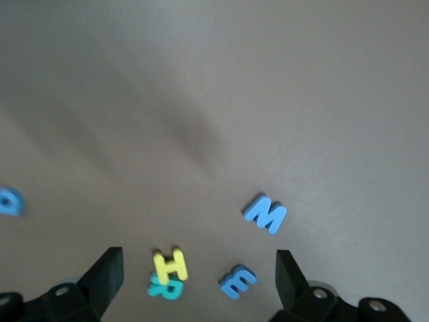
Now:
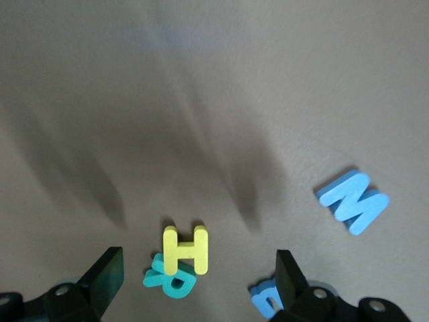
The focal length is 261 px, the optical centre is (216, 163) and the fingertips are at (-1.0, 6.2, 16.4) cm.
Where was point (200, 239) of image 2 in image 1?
[178, 256]
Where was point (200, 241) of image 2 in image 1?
[178, 258]
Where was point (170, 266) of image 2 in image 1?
[163, 278]
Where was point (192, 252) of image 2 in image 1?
[175, 267]
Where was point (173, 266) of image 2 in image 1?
[165, 278]
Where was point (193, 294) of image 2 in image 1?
[183, 294]
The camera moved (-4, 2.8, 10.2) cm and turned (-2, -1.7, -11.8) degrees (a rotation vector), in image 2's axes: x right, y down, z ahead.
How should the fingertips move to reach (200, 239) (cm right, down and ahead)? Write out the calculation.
Match in image 1: (178, 256)
Lens distortion: small
Corrected for the turn = (178, 256) rotated by (2, 1.7, 11.8) degrees = (169, 237)
Shift in x = 169 − 200 = -31 px
Pixels from centre = 169 − 216 = -47 px
Depth = (focal length × move right − pixels from centre × move ahead) / shift = (261 × (-4) − (-47) × 10.2) / (-31) = (-1044 − (-479.4)) / (-31) = -564.6 / (-31) = 18.2 cm
Right of the camera = (x − centre x) × depth / focal length = (200 − 216) × 18.2 / 261 = -1.1 cm
Down from the camera = (y − centre y) × depth / focal length = (239 − 163) × 18.2 / 261 = 5.3 cm
From the fingertips = (right, down, depth) − fingertips = (-1.1, 5.3, 18.2) − (-1.0, 6.2, 16.4) = (-0.1, -0.9, 1.8) cm
Would the fingertips close on that exact spot? no
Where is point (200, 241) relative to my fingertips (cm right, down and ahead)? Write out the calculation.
Match in image 1: (178, 258)
Lens distortion: small
Corrected for the turn = (178, 258) rotated by (2, 1.7, 11.8) degrees = (169, 239)
Shift in x = 169 − 200 = -31 px
Pixels from centre = 169 − 216 = -47 px
Depth = (focal length × move right − pixels from centre × move ahead) / shift = (261 × (-4) − (-47) × 10.2) / (-31) = (-1044 − (-479.4)) / (-31) = -564.6 / (-31) = 18.2 cm
Right of the camera = (x − centre x) × depth / focal length = (200 − 216) × 18.2 / 261 = -1.1 cm
Down from the camera = (y − centre y) × depth / focal length = (241 − 163) × 18.2 / 261 = 5.4 cm
From the fingertips = (right, down, depth) − fingertips = (-1.1, 5.4, 18.2) − (-1.0, 6.2, 16.4) = (-0.1, -0.8, 1.8) cm
Would the fingertips close on that exact spot? no
